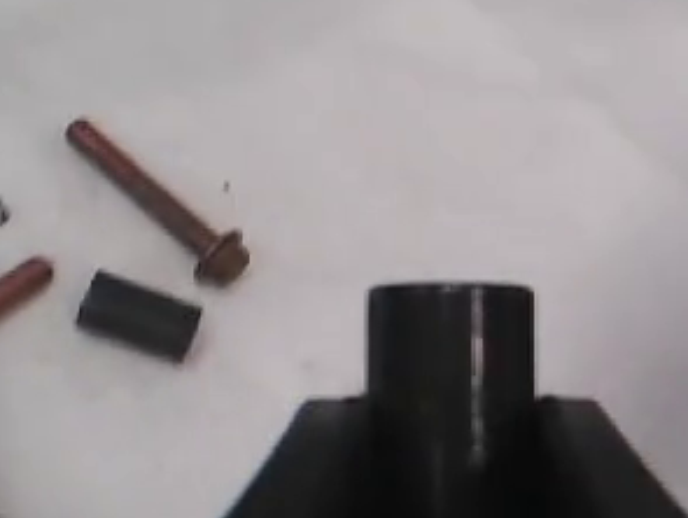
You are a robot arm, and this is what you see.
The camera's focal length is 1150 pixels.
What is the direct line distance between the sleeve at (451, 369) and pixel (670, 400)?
328 mm
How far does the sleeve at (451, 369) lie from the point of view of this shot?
107 mm
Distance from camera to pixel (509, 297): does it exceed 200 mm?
no
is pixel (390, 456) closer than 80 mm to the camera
no
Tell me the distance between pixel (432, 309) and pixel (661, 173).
386 mm
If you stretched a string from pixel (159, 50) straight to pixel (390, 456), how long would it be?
325 mm
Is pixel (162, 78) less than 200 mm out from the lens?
no
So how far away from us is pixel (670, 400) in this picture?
414 mm
